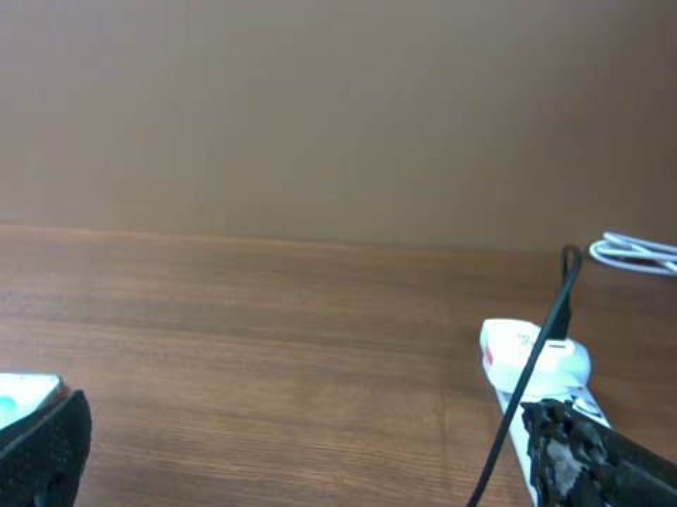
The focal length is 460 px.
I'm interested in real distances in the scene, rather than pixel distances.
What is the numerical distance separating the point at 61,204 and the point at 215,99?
28.7 cm

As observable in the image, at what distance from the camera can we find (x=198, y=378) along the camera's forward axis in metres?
0.377

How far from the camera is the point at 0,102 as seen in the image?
0.581m

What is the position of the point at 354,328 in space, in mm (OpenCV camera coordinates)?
(16, 75, 456)

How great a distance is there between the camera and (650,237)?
0.627 metres

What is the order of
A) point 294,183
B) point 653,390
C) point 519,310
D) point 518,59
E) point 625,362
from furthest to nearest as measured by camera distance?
1. point 294,183
2. point 518,59
3. point 519,310
4. point 625,362
5. point 653,390

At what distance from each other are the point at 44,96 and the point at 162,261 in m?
0.273

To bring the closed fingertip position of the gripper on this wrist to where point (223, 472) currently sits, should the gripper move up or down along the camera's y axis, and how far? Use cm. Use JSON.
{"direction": "down", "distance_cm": 11.0}

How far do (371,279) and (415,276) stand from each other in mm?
54

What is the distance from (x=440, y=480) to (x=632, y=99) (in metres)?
0.499

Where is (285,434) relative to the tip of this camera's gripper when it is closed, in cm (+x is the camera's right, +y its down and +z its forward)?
(-3.3, 9.7, 23.4)

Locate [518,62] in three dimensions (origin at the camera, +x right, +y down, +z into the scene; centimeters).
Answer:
(20.8, -22.2, 54.0)

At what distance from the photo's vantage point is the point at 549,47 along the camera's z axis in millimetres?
531

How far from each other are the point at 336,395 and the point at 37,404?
0.228m

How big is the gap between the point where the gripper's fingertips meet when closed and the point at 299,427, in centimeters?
25.9

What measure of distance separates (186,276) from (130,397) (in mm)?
202

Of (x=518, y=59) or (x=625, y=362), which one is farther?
(x=518, y=59)

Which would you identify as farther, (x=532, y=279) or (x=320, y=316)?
(x=532, y=279)

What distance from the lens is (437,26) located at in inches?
20.67

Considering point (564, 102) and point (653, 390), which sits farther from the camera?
point (564, 102)

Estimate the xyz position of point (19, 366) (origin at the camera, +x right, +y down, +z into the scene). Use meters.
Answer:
(-0.276, 0.098, 0.377)

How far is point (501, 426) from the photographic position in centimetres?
33.2

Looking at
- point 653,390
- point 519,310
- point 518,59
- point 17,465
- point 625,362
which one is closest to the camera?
point 17,465

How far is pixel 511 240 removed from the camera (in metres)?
0.636

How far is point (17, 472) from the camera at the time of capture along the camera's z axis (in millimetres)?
69

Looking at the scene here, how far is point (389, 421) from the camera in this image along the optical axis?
345mm

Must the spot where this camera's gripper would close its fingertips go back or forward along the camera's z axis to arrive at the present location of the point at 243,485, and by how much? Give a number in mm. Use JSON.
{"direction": "forward", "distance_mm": 194}
